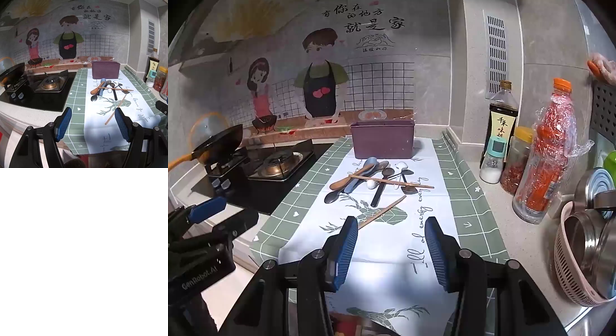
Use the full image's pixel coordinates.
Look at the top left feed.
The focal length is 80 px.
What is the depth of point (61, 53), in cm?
62.8
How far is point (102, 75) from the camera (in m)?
0.520
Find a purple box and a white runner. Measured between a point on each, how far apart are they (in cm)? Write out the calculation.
Purple box: at (105, 70), depth ~ 50.0 cm
White runner: at (138, 103), depth ~ 32.7 cm
Gap across the image ~ 22.6 cm
Depth gap = 50.0 - 32.7 = 17.3 cm
Total distance = sqrt(gap across the image**2 + depth gap**2) = sqrt(22.6**2 + 17.3**2) = 28.5 cm
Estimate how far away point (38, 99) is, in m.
0.342
